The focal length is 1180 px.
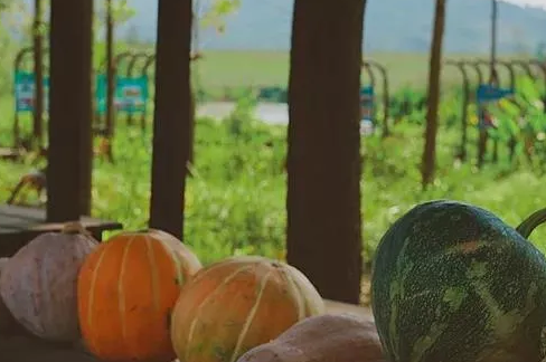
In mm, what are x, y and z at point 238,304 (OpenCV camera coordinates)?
(-68, 245, 2345)

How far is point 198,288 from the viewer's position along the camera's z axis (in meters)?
2.38

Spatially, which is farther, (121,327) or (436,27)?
(436,27)

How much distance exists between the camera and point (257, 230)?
8.87 m

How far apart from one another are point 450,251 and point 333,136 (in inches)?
113

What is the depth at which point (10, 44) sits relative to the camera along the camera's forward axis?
19.4 m

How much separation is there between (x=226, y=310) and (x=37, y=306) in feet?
2.03

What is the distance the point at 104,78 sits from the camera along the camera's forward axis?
16.9 m

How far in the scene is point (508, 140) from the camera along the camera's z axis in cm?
1309

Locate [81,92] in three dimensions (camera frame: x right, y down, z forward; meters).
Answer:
(-0.72, -0.33, 4.44)

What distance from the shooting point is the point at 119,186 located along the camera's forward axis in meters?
11.0

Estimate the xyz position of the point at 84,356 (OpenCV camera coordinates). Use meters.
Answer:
(-0.43, 0.40, 2.69)

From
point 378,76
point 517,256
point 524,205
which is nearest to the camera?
point 517,256

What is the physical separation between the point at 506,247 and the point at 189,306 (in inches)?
29.4

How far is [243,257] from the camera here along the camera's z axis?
2485 mm

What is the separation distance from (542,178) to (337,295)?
7.10m

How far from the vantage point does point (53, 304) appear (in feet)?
8.99

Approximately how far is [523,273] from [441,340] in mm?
168

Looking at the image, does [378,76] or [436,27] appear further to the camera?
[378,76]

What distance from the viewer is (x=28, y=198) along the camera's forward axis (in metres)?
11.1

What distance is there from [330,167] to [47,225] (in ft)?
3.83

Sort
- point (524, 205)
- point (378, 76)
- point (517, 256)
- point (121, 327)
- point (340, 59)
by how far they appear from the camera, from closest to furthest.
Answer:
point (517, 256)
point (121, 327)
point (340, 59)
point (524, 205)
point (378, 76)

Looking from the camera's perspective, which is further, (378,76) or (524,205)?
(378,76)
